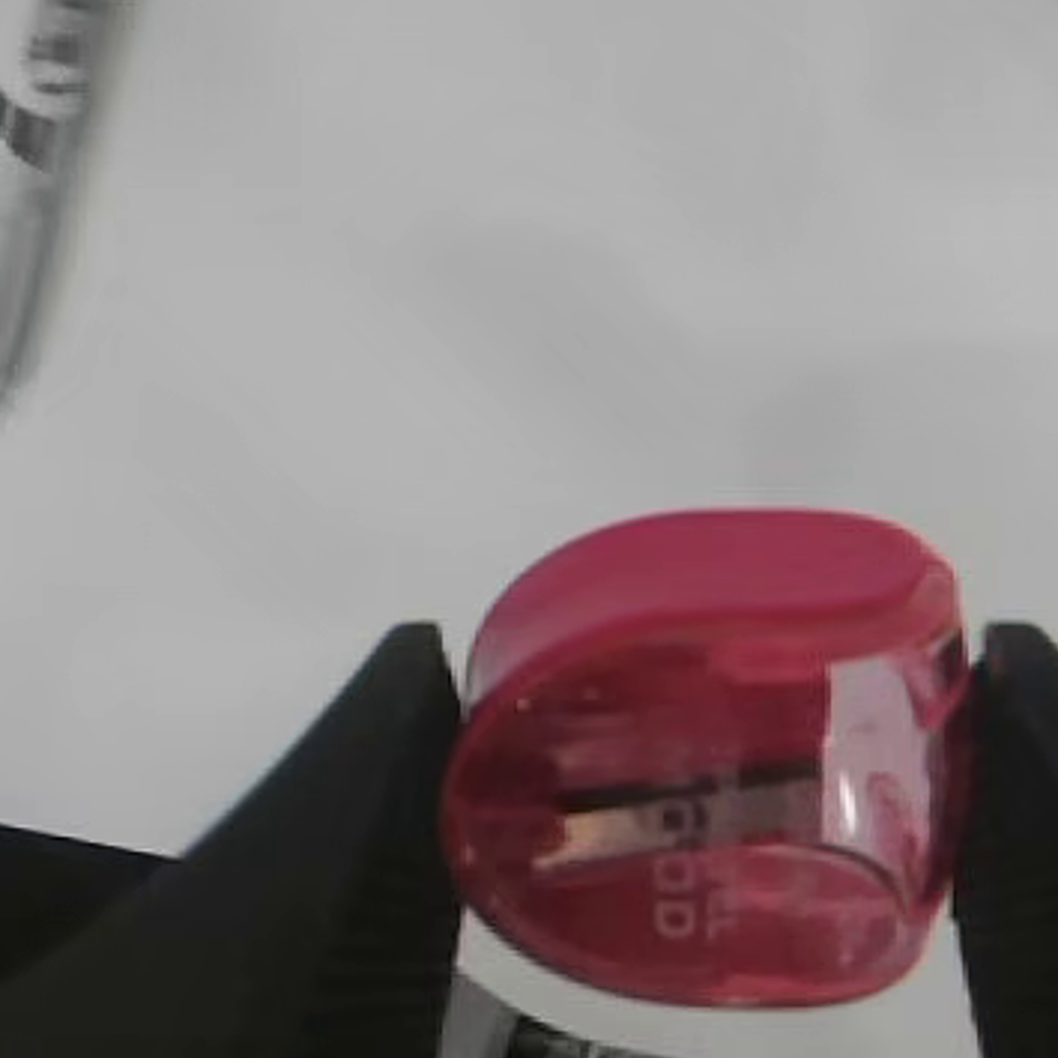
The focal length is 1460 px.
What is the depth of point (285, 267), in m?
0.19
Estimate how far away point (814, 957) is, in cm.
11.3
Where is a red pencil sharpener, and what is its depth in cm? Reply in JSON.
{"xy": [712, 787], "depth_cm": 10.8}
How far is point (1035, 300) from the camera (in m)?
0.19
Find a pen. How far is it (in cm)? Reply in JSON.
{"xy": [19, 177], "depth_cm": 18.0}
